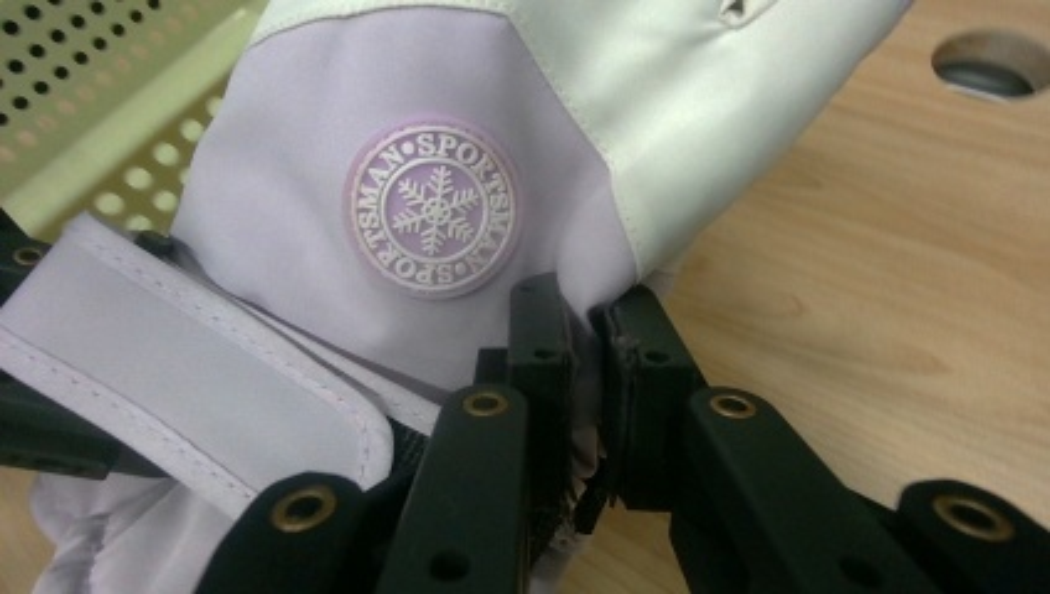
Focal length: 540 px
What does the round snowflake badge measure across? Roughly is fine.
Answer: 3 cm
How far back from the lens is the round snowflake badge? Roughly is fine.
Answer: 9 cm
